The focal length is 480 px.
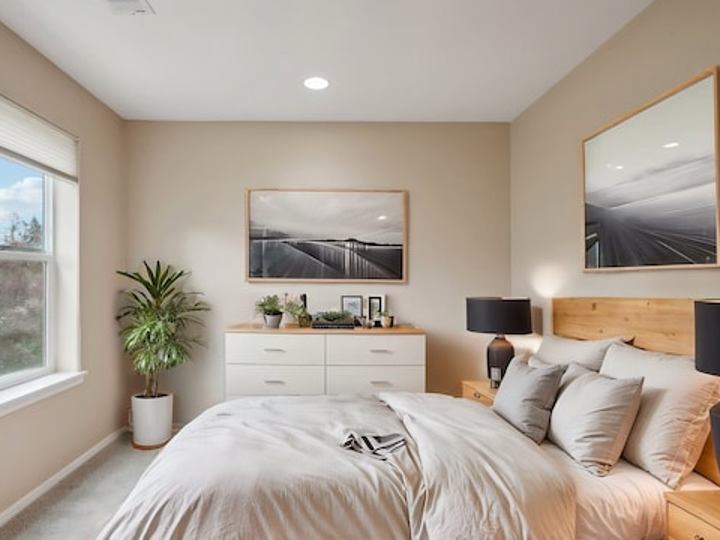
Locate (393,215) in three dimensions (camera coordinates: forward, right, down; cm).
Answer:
(427, 29, -48)

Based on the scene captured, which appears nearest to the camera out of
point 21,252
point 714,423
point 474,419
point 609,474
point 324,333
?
point 714,423

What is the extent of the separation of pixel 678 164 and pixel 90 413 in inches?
157

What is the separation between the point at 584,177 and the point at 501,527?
7.45 feet

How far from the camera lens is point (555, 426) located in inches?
89.0

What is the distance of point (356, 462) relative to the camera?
187cm

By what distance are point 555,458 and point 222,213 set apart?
3201mm

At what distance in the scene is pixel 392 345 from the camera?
3.80 m

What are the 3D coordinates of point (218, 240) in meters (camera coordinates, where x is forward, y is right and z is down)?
(4.16, -1.27, -0.26)

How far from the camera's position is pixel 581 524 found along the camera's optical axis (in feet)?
5.98

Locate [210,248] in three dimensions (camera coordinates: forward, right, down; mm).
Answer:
(4156, -1337, -193)

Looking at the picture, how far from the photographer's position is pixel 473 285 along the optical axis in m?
4.31

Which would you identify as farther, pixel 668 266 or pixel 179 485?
pixel 668 266

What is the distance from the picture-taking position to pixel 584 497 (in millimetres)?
1839

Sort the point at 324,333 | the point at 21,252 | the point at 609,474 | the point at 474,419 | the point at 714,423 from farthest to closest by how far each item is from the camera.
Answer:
the point at 324,333 → the point at 21,252 → the point at 474,419 → the point at 609,474 → the point at 714,423

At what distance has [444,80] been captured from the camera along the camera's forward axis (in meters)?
3.39

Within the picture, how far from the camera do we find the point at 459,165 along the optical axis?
433cm

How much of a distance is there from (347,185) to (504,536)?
3.12 metres

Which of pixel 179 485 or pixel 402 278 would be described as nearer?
pixel 179 485

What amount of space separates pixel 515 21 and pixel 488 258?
2.11 metres

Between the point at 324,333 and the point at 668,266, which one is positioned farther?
the point at 324,333

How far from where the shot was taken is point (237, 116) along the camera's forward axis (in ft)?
13.2

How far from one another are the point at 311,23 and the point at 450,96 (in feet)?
4.79
